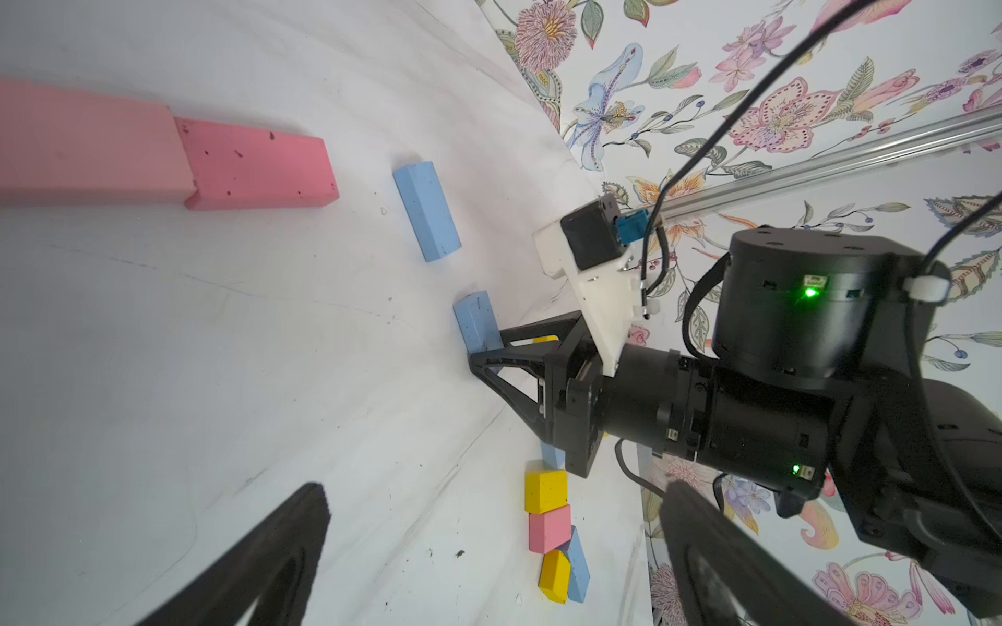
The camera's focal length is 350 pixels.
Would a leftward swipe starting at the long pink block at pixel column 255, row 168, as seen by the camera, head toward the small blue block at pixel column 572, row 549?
no
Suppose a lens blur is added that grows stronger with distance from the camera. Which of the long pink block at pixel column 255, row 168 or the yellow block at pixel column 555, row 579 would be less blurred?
the long pink block
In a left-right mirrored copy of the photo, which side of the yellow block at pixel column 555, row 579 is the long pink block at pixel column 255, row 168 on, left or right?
right
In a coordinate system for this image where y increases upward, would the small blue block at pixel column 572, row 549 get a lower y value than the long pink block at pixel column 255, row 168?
yes
